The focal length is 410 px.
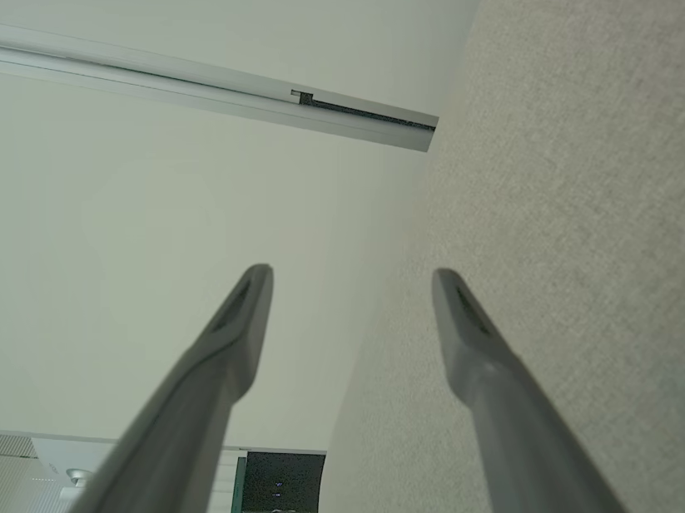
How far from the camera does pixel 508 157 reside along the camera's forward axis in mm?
231

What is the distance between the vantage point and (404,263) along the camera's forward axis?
395 millimetres

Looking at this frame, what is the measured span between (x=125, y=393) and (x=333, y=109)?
86.6 centimetres

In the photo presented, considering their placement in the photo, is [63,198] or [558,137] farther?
[63,198]

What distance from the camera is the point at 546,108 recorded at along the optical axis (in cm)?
20.2

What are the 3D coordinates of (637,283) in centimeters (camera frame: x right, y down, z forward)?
(10.5, 1.0, 13.9)

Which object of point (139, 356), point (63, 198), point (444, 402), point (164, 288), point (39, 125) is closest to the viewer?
point (444, 402)

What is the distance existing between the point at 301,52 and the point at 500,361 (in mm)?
625

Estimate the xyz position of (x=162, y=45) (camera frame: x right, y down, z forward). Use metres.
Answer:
(-0.258, -0.304, 0.587)

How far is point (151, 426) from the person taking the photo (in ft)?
0.21

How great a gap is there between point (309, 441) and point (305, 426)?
7.0 cm

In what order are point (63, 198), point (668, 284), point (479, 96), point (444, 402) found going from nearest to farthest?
1. point (668, 284)
2. point (444, 402)
3. point (479, 96)
4. point (63, 198)

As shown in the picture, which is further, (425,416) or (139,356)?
(139,356)

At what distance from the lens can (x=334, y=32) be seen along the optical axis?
0.59 m

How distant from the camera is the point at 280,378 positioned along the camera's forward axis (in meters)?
1.03

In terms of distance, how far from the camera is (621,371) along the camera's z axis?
14.2 centimetres

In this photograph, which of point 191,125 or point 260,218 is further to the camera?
point 260,218

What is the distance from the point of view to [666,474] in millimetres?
122

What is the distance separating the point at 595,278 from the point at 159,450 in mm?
161

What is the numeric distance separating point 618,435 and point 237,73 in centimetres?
63.9

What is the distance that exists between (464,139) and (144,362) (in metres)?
0.93

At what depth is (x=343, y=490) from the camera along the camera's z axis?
49.9 cm

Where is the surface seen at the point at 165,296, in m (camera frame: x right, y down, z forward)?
(-0.367, 0.082, 0.855)
